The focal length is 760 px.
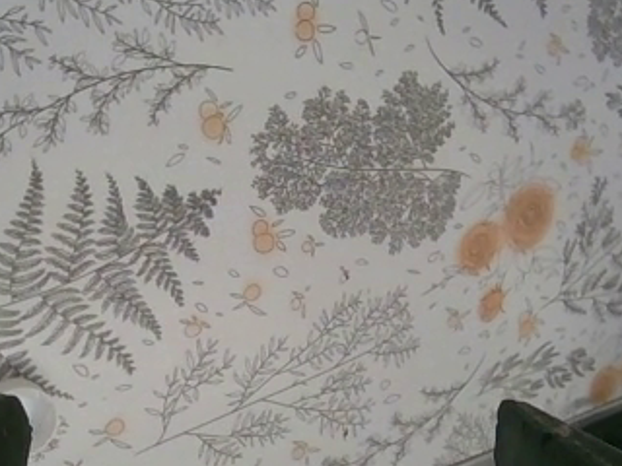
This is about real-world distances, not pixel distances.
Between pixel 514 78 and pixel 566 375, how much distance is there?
205mm

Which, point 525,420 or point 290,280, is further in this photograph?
point 290,280

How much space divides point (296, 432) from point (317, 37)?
7.68 inches

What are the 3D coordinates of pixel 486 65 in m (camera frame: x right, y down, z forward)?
(0.091, -0.086, 0.417)

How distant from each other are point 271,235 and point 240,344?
0.178 ft

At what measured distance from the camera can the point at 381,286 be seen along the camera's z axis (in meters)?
0.405

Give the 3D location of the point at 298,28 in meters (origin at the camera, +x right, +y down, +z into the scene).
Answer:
(-0.006, -0.090, 0.349)

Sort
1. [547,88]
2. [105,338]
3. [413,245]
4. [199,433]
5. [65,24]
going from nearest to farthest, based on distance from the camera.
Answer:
[65,24] < [105,338] < [199,433] < [413,245] < [547,88]

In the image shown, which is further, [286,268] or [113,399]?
[286,268]

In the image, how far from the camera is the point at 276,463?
0.388 meters

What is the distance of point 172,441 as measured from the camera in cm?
35.1

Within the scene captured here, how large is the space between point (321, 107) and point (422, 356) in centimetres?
15.6

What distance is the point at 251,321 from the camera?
0.364 metres

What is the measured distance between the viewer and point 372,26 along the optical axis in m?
0.371

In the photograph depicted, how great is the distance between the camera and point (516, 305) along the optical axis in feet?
1.537

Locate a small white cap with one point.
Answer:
[34,412]

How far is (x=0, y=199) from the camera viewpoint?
0.945ft

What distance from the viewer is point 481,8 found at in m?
0.407
